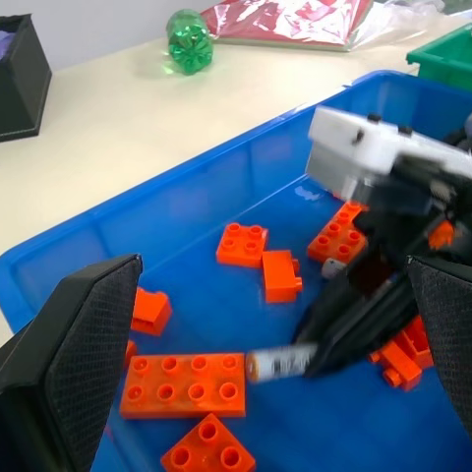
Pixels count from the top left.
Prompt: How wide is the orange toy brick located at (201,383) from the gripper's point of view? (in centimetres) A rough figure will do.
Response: Best guess: 3 cm.

